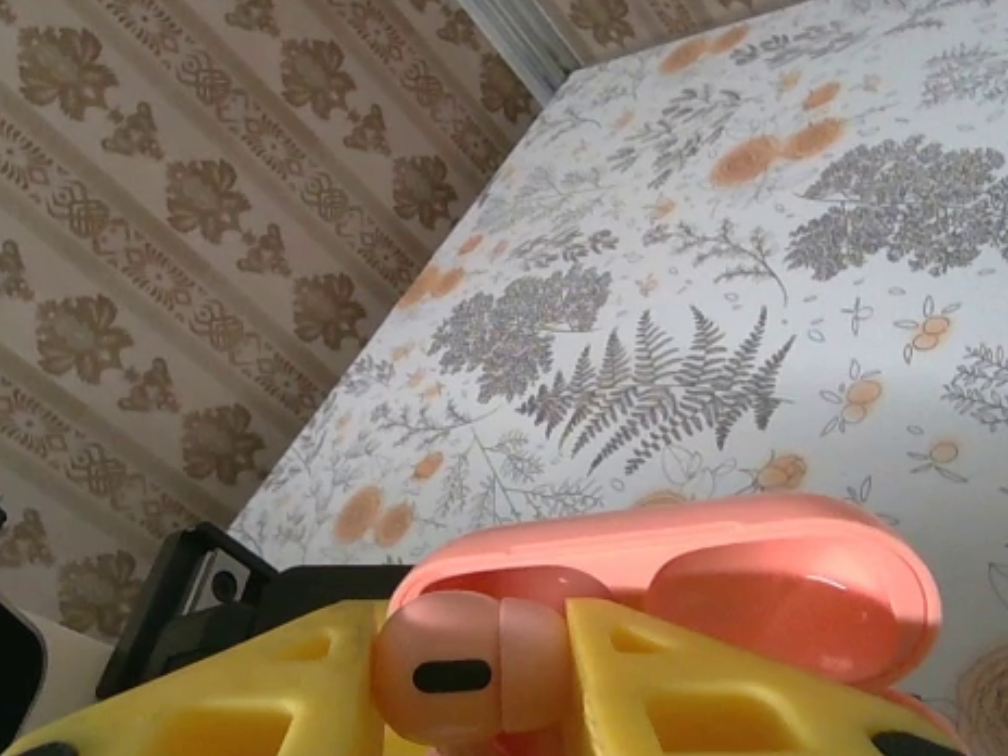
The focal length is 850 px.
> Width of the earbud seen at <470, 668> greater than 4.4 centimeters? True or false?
False
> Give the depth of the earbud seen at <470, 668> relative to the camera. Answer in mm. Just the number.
80
